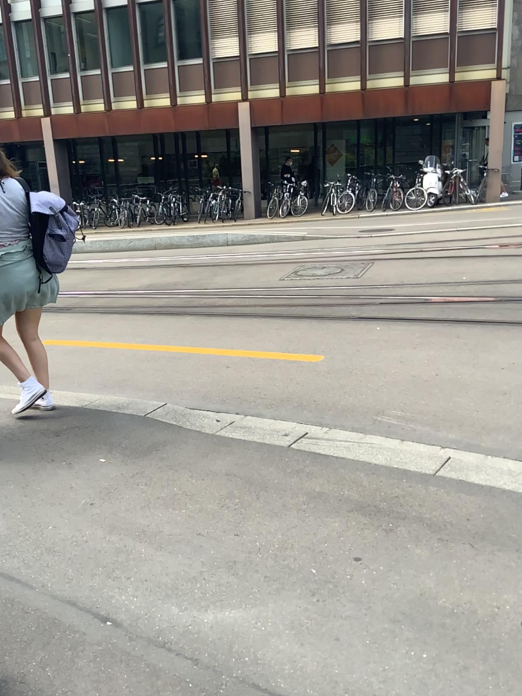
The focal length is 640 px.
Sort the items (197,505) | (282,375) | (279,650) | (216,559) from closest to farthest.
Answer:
(279,650) → (216,559) → (197,505) → (282,375)

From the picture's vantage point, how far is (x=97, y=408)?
4.08 meters

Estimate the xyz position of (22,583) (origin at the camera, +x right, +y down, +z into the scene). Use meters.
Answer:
(-0.86, 0.85, 2.33)

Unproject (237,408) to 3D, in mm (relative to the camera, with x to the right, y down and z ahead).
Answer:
(-150, 381, 4046)

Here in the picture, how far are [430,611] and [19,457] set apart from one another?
2.28 m

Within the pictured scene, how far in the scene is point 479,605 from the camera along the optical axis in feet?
6.85

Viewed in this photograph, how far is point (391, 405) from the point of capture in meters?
3.96

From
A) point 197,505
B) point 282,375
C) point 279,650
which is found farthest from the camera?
point 282,375

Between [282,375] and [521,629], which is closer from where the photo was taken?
[521,629]

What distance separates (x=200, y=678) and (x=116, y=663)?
271mm

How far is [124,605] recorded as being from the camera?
2.19 m

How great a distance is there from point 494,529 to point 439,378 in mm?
1886

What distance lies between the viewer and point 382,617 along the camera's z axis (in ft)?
6.75

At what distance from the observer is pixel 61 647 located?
201 cm

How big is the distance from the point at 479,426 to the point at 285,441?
3.52ft

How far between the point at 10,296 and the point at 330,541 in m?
2.42

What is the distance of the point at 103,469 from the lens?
10.5 ft

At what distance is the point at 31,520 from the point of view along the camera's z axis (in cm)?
275

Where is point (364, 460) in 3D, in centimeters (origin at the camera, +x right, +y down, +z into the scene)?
(51, 56, 320)

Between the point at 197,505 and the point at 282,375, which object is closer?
the point at 197,505

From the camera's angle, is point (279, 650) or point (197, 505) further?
point (197, 505)

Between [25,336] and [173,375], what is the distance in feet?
3.88

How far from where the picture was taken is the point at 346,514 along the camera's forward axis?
2.68 metres
